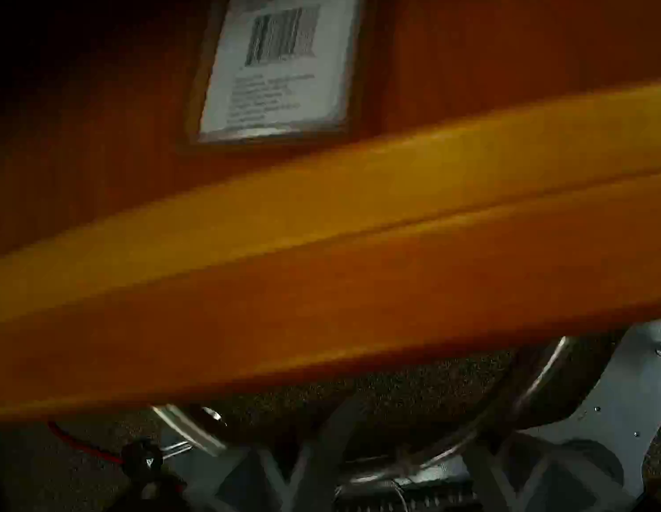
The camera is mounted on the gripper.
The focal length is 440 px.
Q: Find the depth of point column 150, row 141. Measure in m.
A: 0.179 m.
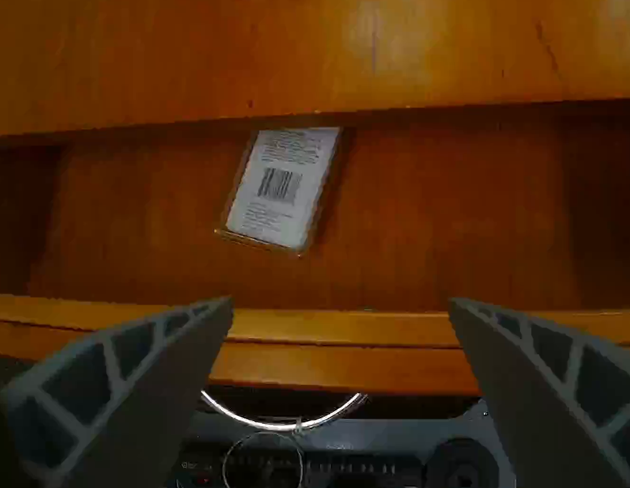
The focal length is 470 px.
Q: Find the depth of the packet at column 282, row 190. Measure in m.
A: 0.287 m.
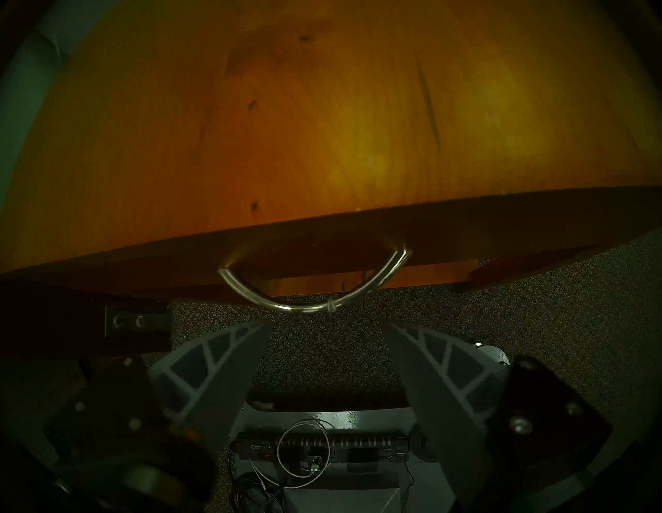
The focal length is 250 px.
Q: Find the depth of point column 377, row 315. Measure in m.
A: 0.645 m.
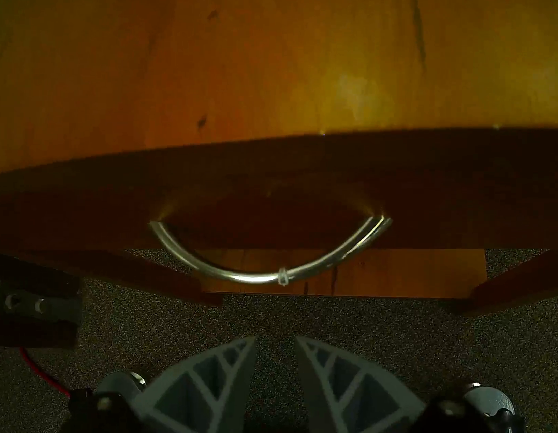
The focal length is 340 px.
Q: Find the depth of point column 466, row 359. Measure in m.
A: 0.564 m.
